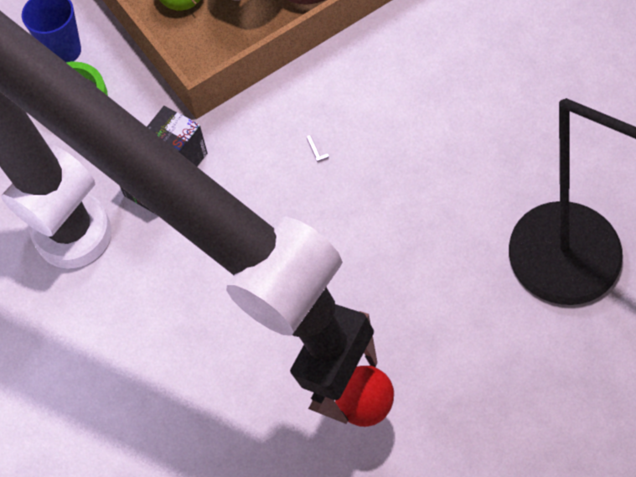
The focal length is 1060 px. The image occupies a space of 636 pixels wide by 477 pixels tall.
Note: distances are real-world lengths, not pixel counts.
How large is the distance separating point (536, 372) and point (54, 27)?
0.85m

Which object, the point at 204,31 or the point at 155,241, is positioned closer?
the point at 155,241

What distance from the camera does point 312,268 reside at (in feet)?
3.29

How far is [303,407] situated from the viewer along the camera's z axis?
132.5 centimetres

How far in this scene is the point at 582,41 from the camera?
1549mm

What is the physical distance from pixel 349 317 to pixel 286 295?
179mm

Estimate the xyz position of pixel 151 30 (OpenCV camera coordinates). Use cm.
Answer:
(-25.0, -31.1, 158.7)

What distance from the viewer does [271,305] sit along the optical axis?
38.59 inches

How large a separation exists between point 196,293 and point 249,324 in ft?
0.28

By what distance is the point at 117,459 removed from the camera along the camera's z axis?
1306 millimetres

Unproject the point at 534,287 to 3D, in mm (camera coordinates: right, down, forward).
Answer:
(279, 63, 1365)

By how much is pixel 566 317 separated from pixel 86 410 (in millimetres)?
622

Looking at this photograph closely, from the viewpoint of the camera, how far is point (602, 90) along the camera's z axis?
151.1 cm

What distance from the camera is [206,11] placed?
1598mm

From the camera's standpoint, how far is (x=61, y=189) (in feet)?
4.26

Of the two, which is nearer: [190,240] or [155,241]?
[190,240]

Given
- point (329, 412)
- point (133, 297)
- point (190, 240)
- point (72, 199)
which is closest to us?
point (190, 240)
